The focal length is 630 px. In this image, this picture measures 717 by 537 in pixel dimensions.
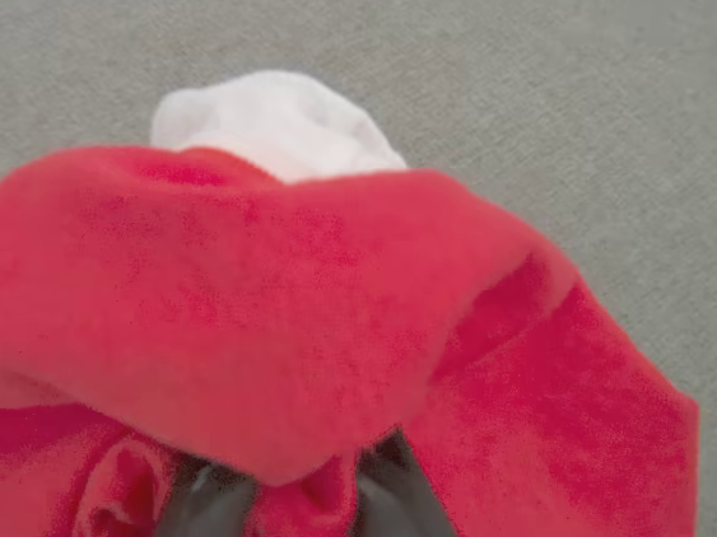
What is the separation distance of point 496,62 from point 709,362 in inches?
5.72

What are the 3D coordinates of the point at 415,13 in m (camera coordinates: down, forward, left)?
(-0.115, 0.286, -0.025)

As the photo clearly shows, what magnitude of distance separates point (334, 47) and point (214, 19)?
0.177ft

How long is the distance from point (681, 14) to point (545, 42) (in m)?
0.084

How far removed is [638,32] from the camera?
1.002ft

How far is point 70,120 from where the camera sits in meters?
0.230

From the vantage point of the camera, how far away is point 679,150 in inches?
10.68

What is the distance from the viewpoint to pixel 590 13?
12.06 inches

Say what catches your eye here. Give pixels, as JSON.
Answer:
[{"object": "garment", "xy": [250, 313]}]

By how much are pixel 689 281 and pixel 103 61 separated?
0.799ft

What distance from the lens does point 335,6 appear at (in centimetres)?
28.1

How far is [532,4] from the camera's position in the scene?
303 millimetres

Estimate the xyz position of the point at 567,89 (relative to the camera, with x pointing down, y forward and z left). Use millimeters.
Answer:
(-76, 275, -88)

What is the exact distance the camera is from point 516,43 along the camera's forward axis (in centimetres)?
28.6

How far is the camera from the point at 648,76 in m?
0.290
